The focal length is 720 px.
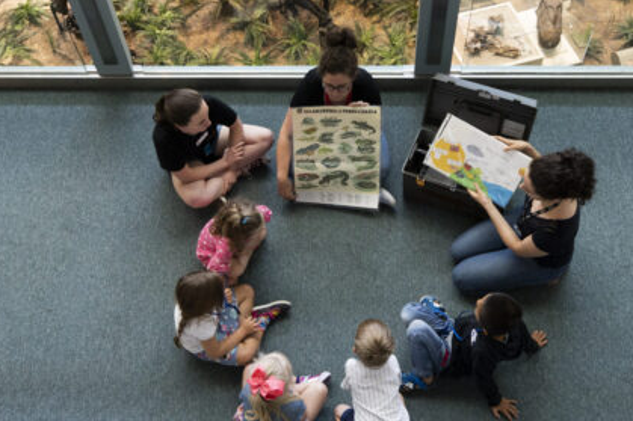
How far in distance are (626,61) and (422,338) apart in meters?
2.10

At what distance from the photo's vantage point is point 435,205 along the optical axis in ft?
12.0

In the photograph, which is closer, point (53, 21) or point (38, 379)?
point (38, 379)

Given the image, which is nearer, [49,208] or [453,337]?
[453,337]

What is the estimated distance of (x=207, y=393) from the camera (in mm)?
3263

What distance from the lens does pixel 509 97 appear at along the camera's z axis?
11.2 feet

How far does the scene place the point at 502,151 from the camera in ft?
11.0

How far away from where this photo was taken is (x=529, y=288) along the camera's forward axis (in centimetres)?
340

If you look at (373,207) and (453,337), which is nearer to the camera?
(453,337)

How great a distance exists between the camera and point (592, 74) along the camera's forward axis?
12.9 ft

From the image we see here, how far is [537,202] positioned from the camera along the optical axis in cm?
302

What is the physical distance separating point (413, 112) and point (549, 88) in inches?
32.0

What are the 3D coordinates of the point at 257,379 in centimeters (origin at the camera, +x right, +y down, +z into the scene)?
(-21, 62, 272)

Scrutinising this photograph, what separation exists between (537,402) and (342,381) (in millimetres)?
851

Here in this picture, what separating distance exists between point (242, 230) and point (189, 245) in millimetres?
677

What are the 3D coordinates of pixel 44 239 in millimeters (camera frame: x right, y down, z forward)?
(-1369, 138, 3765)

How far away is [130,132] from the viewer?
4.11 meters

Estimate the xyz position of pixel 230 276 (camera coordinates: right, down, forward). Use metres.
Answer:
(-0.39, 0.30, 3.32)

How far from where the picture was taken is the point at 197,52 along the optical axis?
409 centimetres

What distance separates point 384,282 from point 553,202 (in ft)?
3.19

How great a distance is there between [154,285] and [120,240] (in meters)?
0.34
